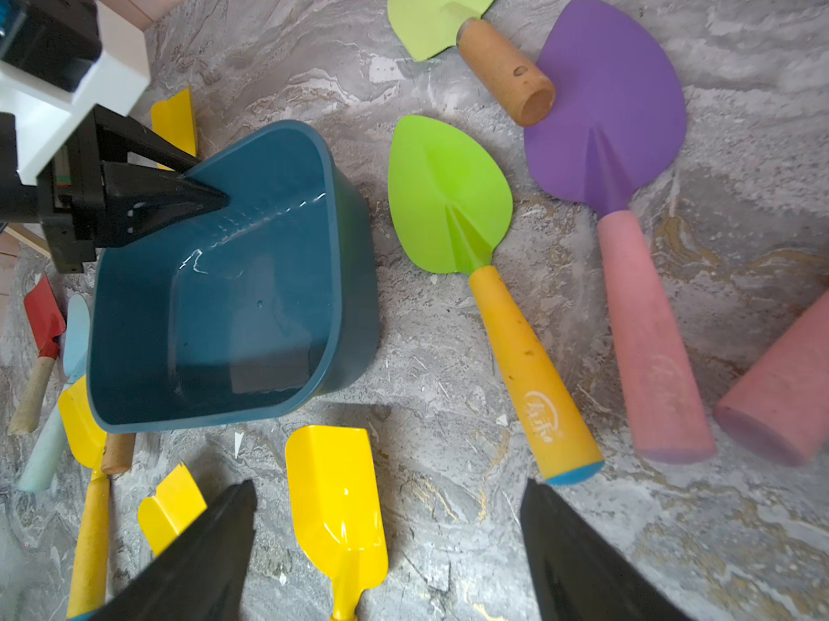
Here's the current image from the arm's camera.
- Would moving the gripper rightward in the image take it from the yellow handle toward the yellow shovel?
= no
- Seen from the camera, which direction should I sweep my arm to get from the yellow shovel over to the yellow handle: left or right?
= right
